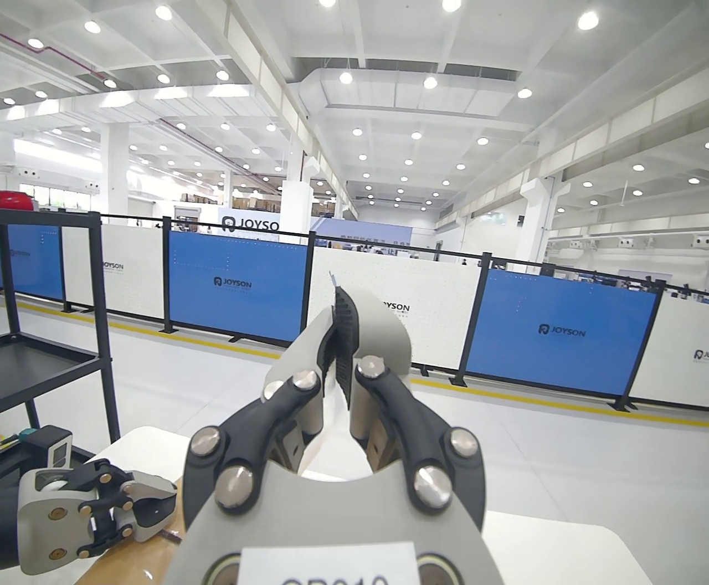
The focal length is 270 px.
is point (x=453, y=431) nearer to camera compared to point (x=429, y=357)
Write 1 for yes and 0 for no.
1
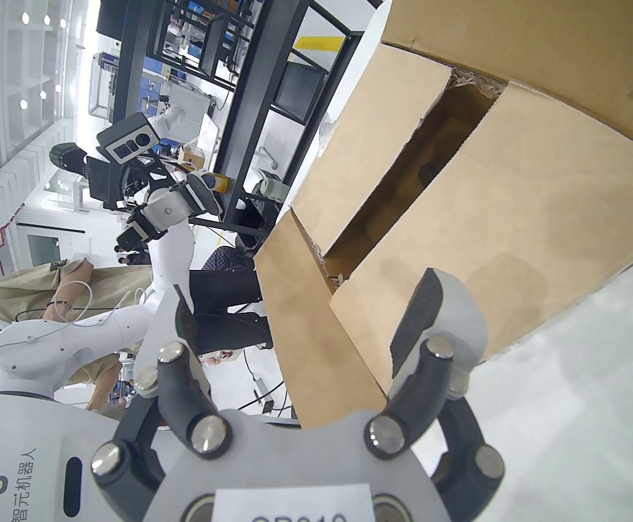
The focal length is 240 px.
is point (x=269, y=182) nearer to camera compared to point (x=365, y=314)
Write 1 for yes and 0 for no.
0
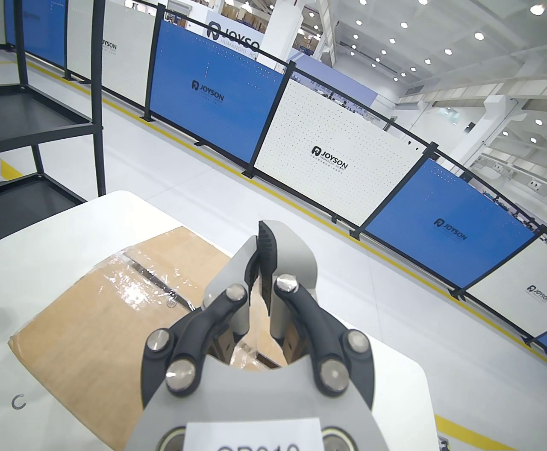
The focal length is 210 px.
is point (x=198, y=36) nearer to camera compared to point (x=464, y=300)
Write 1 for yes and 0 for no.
1
